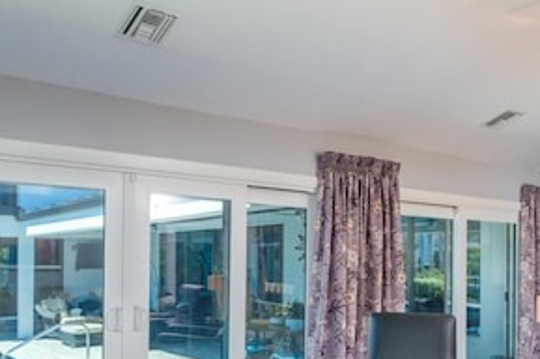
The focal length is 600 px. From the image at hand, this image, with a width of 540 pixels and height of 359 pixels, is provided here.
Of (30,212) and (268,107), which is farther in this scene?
(268,107)

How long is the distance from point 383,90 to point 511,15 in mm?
1007

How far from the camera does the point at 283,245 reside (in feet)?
16.7

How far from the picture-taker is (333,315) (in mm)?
4909

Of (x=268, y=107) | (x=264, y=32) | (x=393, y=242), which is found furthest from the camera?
(x=393, y=242)

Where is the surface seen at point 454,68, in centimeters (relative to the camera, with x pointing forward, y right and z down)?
(460, 136, -80)

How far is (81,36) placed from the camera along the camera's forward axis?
346 centimetres

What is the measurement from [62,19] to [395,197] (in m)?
3.30

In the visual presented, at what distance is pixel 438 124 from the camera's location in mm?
5465

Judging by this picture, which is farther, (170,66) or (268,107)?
(268,107)

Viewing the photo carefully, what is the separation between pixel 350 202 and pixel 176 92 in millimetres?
1844

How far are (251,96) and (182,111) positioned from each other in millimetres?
500

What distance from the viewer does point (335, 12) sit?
369 centimetres

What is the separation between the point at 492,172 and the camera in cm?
665

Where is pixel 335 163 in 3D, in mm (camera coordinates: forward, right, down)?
(5091, 544, -116)

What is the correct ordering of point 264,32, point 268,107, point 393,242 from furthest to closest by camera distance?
point 393,242
point 268,107
point 264,32

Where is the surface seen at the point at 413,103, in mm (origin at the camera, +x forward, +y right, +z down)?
(4987, 1156, -589)

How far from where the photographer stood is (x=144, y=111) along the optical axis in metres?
4.14

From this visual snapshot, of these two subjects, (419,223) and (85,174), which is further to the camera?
(419,223)

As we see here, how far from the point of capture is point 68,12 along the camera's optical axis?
10.7 feet

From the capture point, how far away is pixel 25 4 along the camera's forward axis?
3.17 m

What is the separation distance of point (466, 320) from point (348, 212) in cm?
223

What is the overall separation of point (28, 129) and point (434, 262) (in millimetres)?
4246
